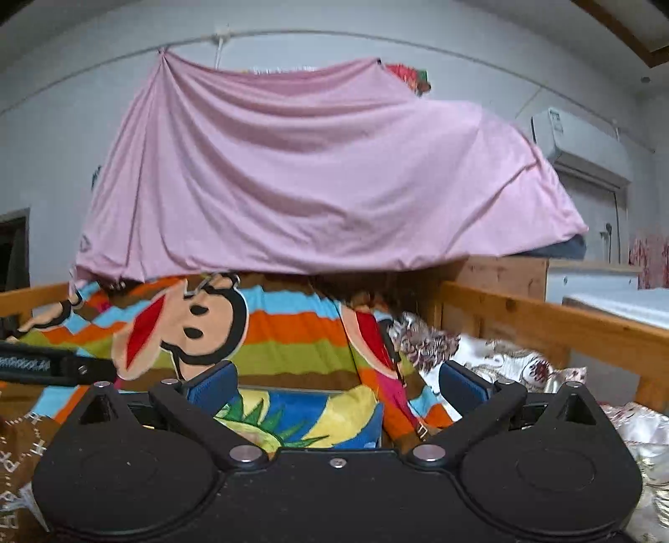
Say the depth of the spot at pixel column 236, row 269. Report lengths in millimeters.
788 millimeters
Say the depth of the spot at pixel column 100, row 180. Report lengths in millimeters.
811 millimeters
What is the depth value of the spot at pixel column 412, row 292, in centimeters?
95.5 centimeters
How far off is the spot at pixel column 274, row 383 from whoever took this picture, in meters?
0.530 meters
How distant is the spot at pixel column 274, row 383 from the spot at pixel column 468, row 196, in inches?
24.3 inches
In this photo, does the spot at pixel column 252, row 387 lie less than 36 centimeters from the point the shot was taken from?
No
